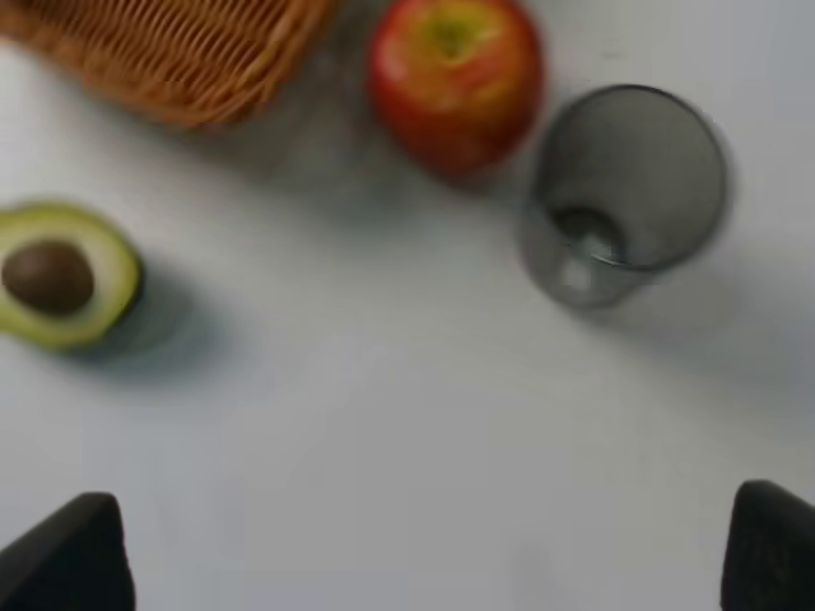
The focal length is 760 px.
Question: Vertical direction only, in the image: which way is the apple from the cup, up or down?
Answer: up

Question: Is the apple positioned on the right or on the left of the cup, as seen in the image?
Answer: left

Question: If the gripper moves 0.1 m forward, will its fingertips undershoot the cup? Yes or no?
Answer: Yes

